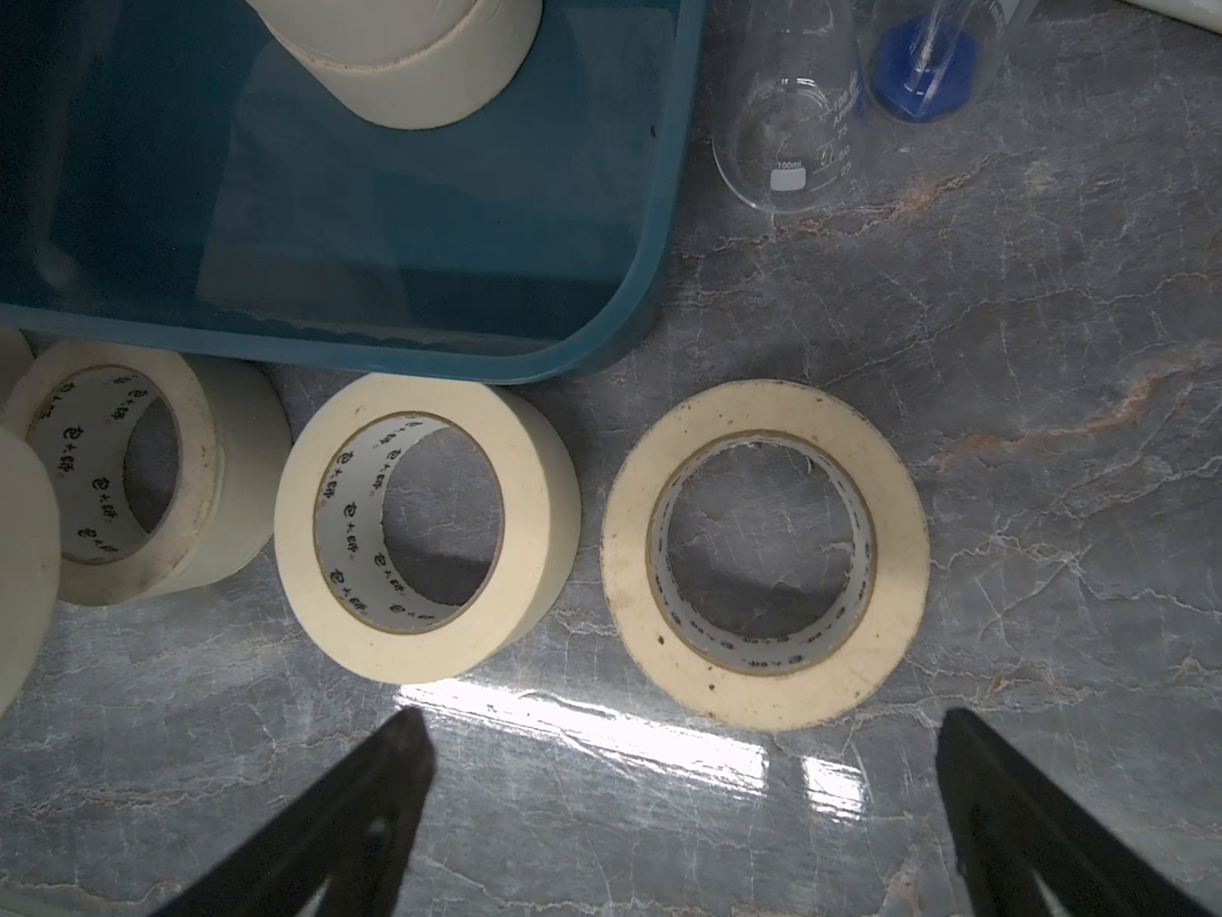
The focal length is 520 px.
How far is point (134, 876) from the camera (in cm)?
24.8
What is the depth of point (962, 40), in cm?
20.6
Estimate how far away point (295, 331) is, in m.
0.25
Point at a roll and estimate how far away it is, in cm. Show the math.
Pixel: (761, 682)
Edge pixels: (602, 555), (929, 555)
Apparent size = 929 - 602 = 327 px
Physical size ≈ 11.4 cm
Distance from the camera = focal length × physical size / apparent size = 520 × 11.4 / 327 = 18.1 cm
